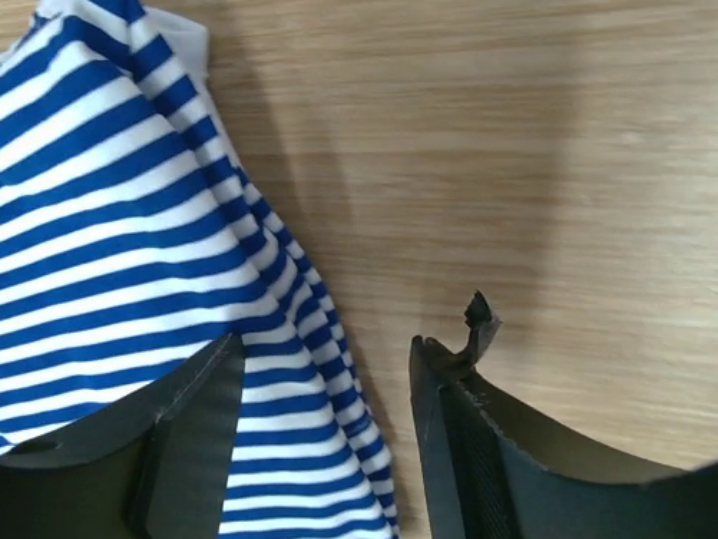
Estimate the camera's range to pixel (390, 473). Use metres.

0.175

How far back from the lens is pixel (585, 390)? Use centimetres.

15.0

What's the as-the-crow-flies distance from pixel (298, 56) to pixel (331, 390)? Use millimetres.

90

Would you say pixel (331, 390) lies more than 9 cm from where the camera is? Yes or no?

yes

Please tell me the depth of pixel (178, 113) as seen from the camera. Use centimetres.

13.0

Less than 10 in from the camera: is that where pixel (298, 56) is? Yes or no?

yes

